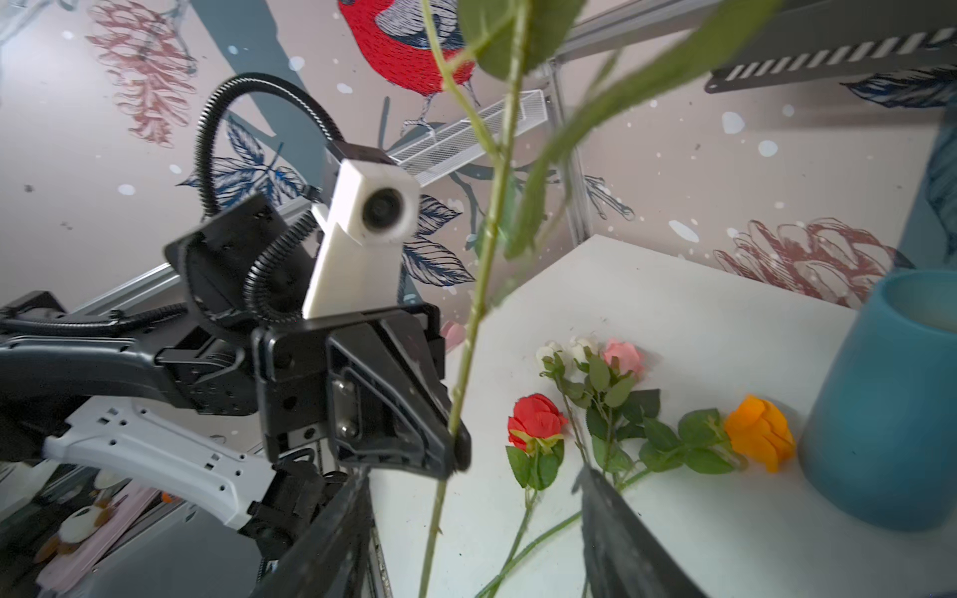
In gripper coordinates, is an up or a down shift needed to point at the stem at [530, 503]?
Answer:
down
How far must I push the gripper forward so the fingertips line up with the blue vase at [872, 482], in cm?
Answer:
12.0 cm
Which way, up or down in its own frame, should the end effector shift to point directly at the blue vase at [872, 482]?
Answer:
down
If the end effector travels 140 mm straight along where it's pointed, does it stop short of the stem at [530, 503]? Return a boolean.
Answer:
true
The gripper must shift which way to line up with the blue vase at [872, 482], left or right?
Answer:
right
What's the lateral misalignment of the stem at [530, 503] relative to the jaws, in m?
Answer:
right: 0.071 m
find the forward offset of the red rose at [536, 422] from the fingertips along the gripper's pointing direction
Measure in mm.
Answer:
279 mm
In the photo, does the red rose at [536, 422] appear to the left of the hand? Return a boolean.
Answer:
false
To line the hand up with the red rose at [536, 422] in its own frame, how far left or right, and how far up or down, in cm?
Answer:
right: 8.7 cm / down: 27.1 cm
